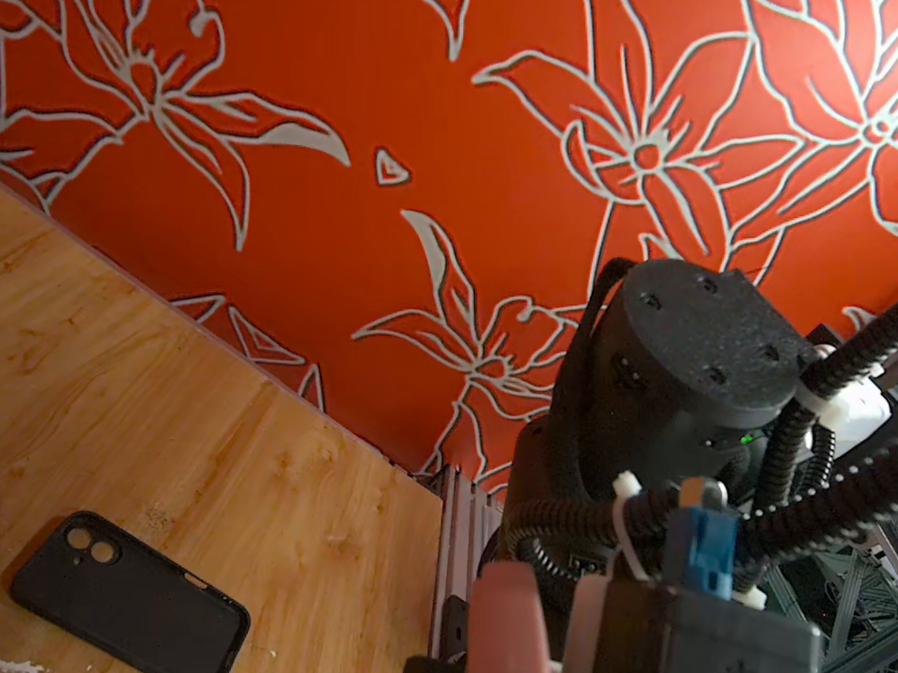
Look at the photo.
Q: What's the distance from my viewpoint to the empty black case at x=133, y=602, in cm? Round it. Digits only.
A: 43
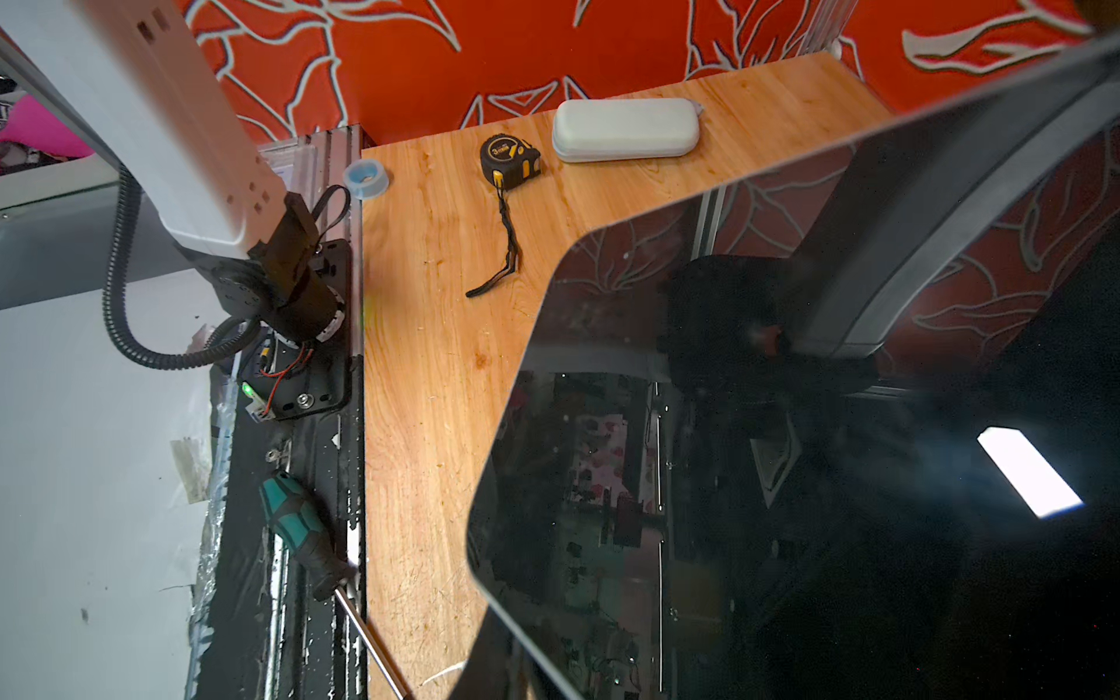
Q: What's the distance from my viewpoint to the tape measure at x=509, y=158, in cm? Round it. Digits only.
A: 48
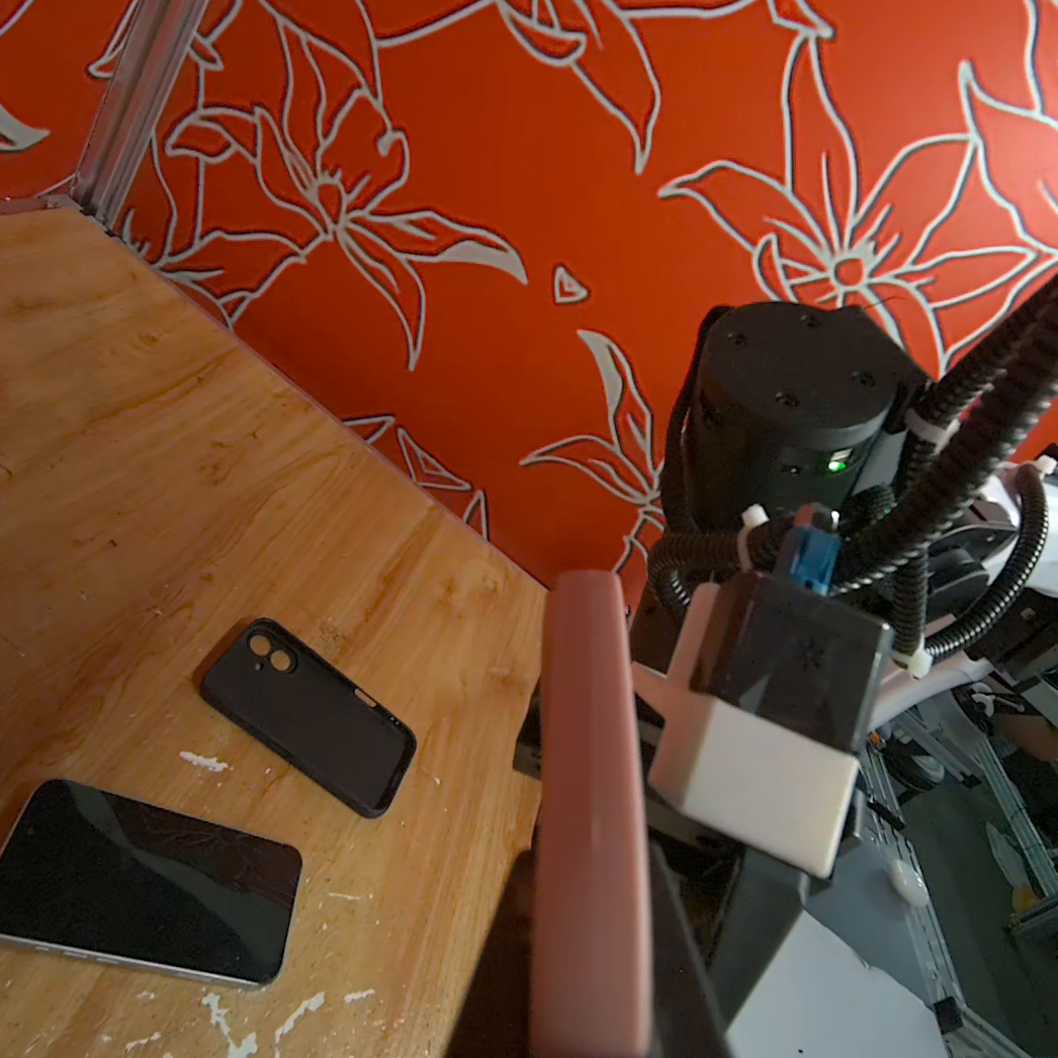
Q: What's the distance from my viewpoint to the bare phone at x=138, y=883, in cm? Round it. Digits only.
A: 35
